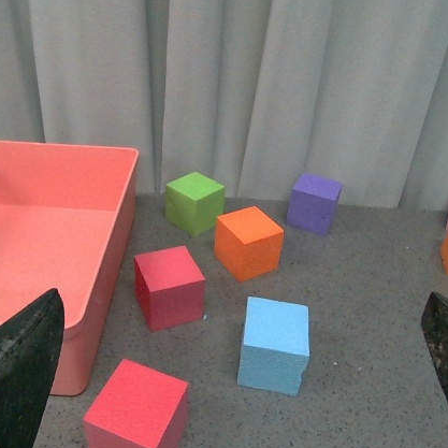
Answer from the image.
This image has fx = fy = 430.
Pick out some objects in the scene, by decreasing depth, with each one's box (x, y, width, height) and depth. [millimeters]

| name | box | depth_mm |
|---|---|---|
| purple cube | [287, 173, 56, 61] | 604 |
| green cube | [165, 172, 60, 64] | 578 |
| orange cube | [215, 206, 69, 75] | 501 |
| pink cube | [134, 246, 71, 85] | 429 |
| light blue cube | [237, 297, 72, 98] | 371 |

